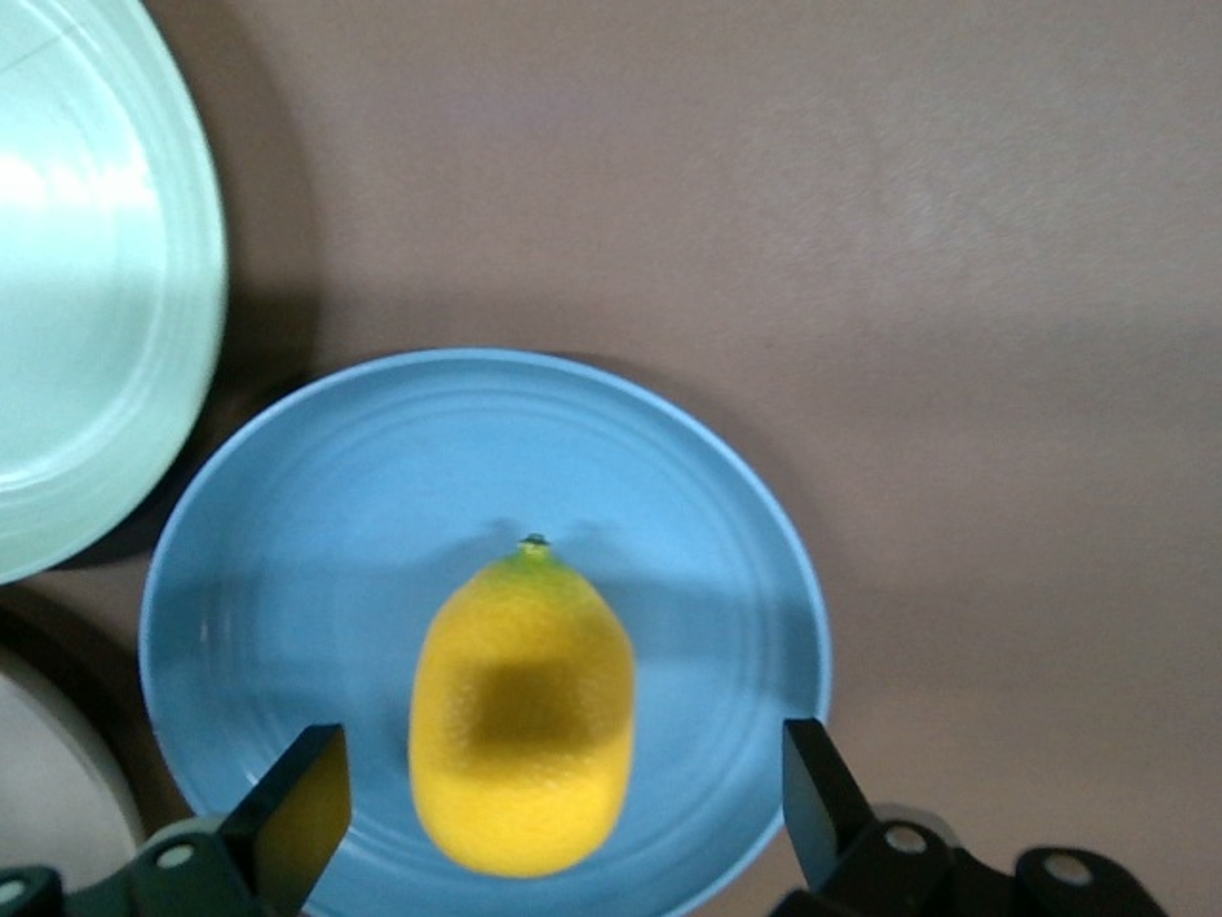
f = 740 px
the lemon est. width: 0.056 metres
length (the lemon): 0.086 metres
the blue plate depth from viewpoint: 0.218 metres
